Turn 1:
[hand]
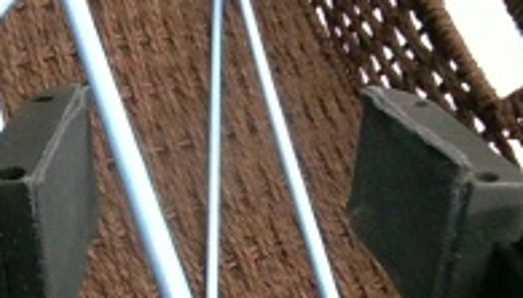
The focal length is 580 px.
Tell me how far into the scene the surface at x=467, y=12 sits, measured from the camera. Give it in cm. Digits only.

35.2

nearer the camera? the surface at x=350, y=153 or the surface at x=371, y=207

surface at x=371, y=207

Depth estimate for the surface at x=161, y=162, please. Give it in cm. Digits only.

23.2

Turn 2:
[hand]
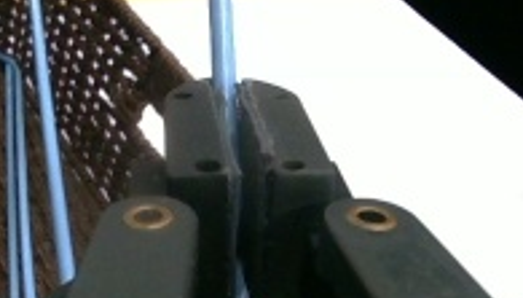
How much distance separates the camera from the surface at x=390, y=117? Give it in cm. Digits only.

55.8

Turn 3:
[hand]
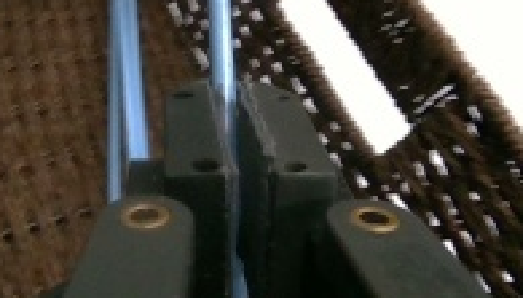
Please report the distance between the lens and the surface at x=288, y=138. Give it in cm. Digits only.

9.7

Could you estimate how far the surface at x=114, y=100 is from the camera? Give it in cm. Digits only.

26.6

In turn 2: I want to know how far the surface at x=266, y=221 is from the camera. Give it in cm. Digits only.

8.9

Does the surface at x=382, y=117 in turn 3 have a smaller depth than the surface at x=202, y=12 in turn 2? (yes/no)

yes

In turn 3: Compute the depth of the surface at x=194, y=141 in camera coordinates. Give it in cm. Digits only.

9.7

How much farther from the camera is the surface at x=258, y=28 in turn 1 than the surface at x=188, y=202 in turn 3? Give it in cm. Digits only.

19.6

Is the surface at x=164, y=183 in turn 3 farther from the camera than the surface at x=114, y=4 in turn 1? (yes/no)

no

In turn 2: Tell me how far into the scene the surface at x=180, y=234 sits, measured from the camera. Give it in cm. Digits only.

7.4

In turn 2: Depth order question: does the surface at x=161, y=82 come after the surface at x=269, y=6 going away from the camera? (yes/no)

no

